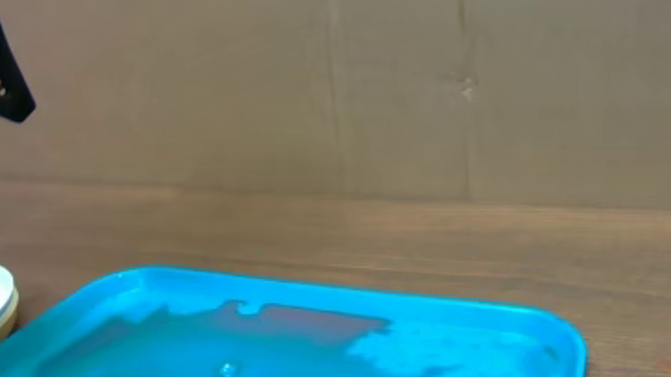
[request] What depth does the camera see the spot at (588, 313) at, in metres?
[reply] Looks like 0.421 m.
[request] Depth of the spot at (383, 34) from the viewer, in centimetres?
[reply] 62.8 cm.
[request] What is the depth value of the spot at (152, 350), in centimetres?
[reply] Roughly 46.0 cm.
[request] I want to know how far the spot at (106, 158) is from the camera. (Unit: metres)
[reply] It's 0.853 m away.
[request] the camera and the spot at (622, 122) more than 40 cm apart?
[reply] Yes
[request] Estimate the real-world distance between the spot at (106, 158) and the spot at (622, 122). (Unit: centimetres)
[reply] They're about 65.3 cm apart.
